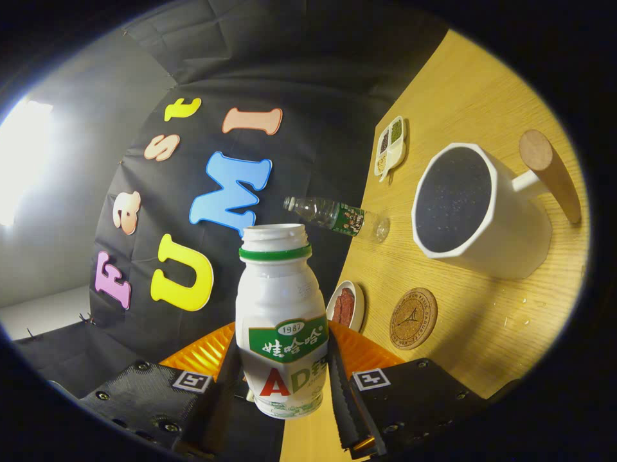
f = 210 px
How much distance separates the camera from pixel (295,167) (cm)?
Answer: Around 79.7 cm
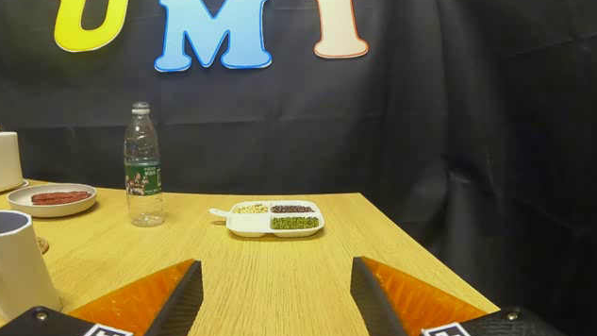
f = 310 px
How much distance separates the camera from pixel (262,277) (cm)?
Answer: Around 31.8 cm
